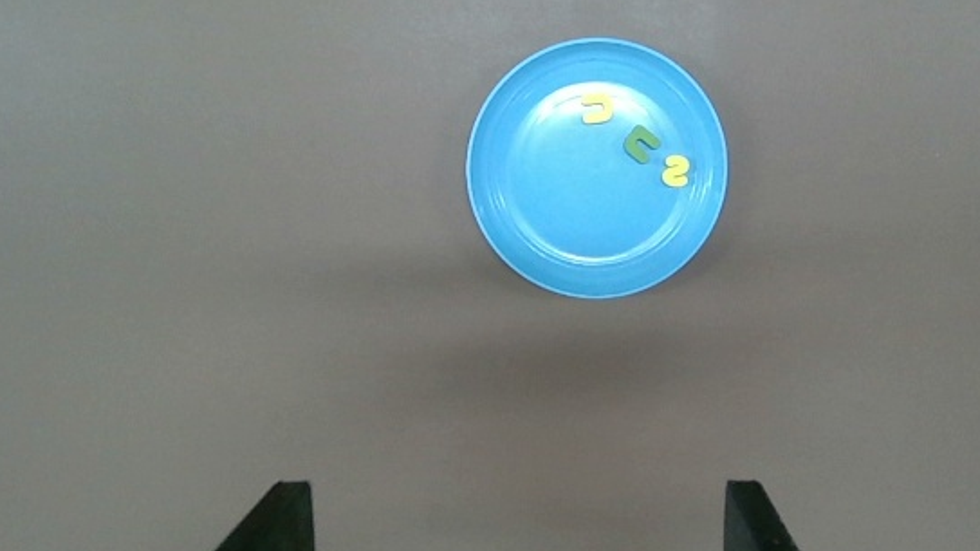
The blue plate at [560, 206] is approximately 19.9 centimetres in width.
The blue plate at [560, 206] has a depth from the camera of 54.9 centimetres.
